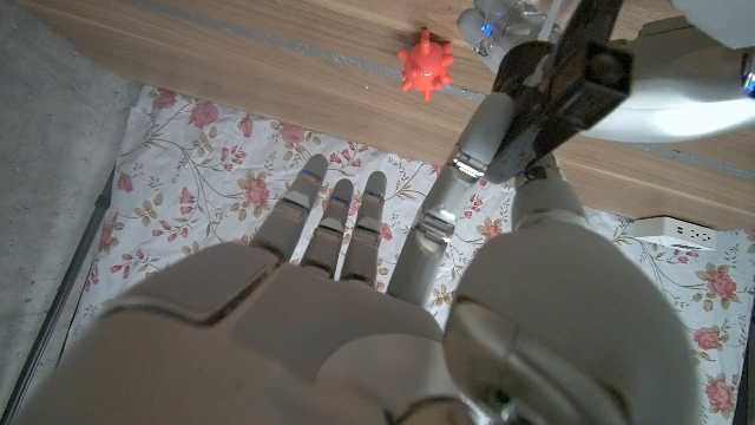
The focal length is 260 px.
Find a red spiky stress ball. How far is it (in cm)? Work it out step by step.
Location: (426, 63)
Edges: (410, 49), (443, 85)
Size in the image = sqrt((443 - 410)^2 + (85 - 49)^2) = 49 px
Actual size ≈ 5.3 cm
Depth = focal length * actual size / size in the image = 260 * 5.3 / 49 = 28.1 cm
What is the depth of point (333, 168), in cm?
62.9
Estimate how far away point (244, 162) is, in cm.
61.5
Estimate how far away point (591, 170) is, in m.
0.505
